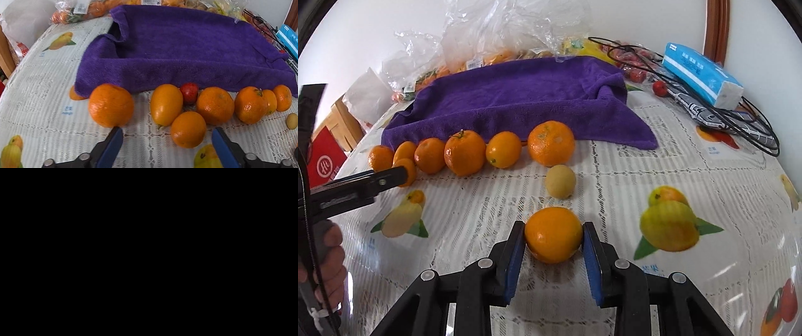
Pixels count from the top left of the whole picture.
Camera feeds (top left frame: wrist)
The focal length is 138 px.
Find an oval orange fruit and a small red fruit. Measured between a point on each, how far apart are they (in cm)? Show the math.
Oval orange fruit: at (167, 104), depth: about 12.3 cm
Small red fruit: at (189, 92), depth: about 14.5 cm
Offset across the image: about 2.6 cm
Depth offset = 14.5 - 12.3 = 2.2 cm
Straight-line distance = sqrt(offset across the image^2 + depth offset^2) = sqrt(2.6^2 + 2.2^2) = 3.4 cm
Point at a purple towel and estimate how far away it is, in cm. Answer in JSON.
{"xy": [181, 53], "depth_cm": 21.0}
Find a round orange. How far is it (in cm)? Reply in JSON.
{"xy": [188, 133], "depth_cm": 11.1}
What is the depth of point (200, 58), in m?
0.21
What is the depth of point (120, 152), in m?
0.11
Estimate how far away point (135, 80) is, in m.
0.14
